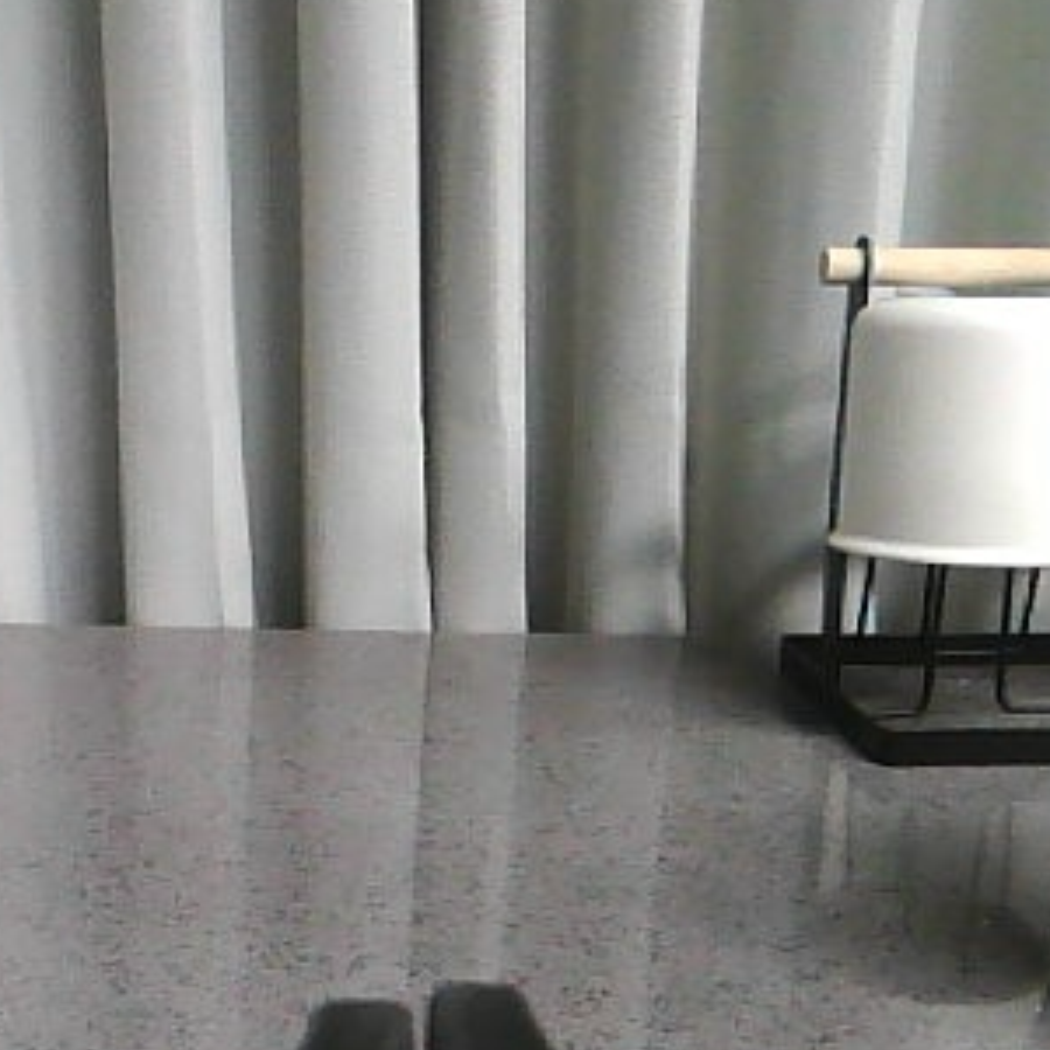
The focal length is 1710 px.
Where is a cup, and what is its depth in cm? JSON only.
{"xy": [985, 400], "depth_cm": 57.5}
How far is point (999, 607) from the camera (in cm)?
73.6
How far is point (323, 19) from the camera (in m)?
0.725
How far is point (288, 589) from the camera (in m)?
0.819
